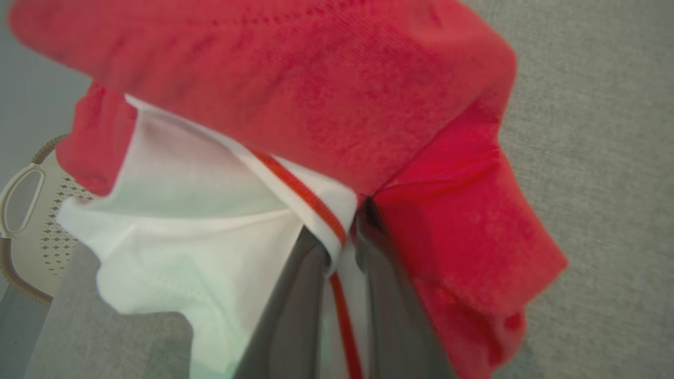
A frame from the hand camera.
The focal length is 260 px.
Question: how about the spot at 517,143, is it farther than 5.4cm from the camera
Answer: Yes

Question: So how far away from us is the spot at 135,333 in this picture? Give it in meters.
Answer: 0.096m

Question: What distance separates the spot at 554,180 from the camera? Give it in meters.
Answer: 0.086m

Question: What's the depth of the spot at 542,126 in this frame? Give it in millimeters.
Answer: 91mm

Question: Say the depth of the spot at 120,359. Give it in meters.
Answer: 0.094m

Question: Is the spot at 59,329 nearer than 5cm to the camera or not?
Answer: No

